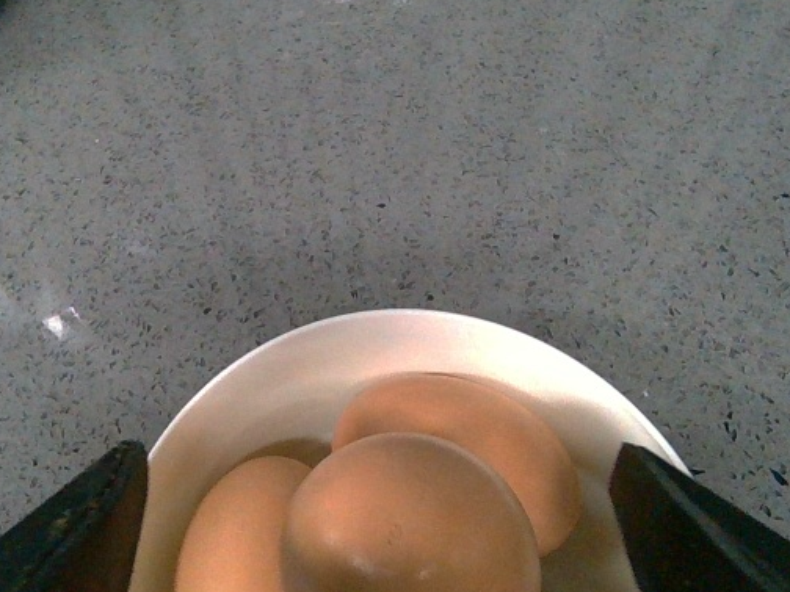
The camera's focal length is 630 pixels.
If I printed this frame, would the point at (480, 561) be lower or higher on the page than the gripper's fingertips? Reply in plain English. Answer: In the frame, the point at (480, 561) appears lower than the gripper's fingertips.
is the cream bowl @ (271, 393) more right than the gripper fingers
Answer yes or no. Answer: no
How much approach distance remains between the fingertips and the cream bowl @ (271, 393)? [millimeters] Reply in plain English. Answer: In the gripper's forward direction, the gap from the tips to the cream bowl @ (271, 393) measures 39 mm.
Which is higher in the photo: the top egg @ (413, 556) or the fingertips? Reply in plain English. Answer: The fingertips are higher in the photo.
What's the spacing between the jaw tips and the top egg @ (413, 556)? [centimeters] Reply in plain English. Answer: Straight-line range from the fingertips to the top egg @ (413, 556): 2.0 cm.
